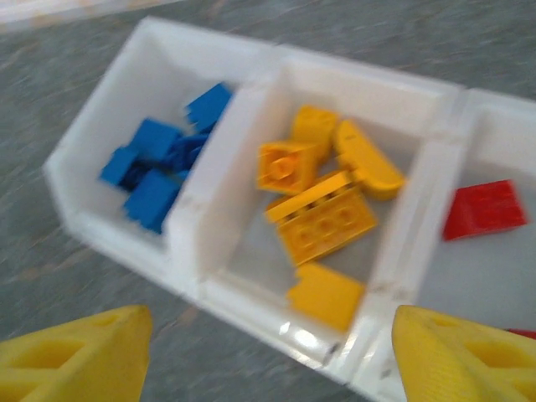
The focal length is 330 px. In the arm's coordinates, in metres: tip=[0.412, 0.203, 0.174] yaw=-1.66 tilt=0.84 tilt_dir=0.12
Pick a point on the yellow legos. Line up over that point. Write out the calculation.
Yellow legos: pixel (322, 209)
Where the gripper would land: (315, 321)
Error right in the picture ≈ 0.006 m
Error up in the picture ≈ 0.075 m
Picture right, in the arm's axes = (cos(yaw), sin(yaw)) = (cos(-1.66), sin(-1.66)) = (-0.089, -0.996)
Picture up, in the arm's axes = (-sin(yaw), cos(yaw)) = (0.996, -0.089)
Move = error right × picture right + error up × picture up = 0.006 × (-0.089, -0.996) + 0.075 × (0.996, -0.089) = (0.074, -0.013) m
Target = tip + move = (0.412, 0.203) + (0.074, -0.013) = (0.486, 0.190) m
Distance to move = √(0.074² + (-0.013)²) = 0.075 m
Lined up before moving (within 0.02 m)? 0.075 ≥ 0.02, so no
